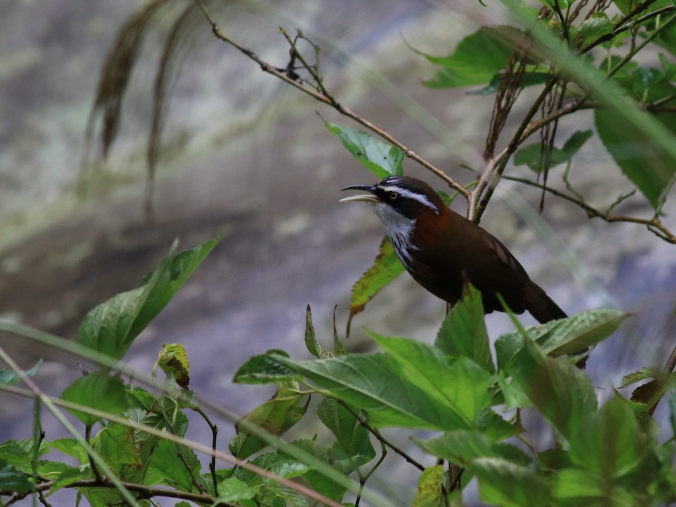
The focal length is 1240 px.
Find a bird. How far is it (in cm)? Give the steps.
Location: (451, 250)
Edges: (354, 185), (554, 319)
Span in pixels = √((554 - 354)² + (319 - 185)²) = 241 px
Physical span ≈ 18.6 cm
Distance = focal length × physical span / span in pixels = 1240 × 18.6 / 241 = 95.7 cm
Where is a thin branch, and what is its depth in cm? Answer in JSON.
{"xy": [630, 219], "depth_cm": 87.9}
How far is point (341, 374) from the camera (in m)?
0.616
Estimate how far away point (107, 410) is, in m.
0.638
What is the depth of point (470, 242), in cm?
93.7
